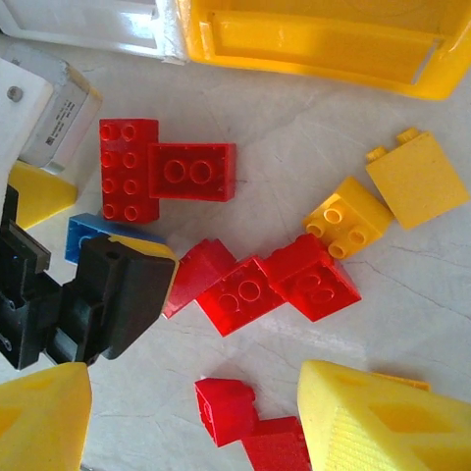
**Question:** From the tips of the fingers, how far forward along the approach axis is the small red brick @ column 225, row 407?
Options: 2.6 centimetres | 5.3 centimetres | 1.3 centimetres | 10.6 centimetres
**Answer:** 10.6 centimetres

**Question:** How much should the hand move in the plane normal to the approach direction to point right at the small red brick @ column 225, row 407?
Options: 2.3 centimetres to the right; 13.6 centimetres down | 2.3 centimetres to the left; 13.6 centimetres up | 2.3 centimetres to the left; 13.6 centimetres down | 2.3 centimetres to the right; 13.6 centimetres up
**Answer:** 2.3 centimetres to the right; 13.6 centimetres down

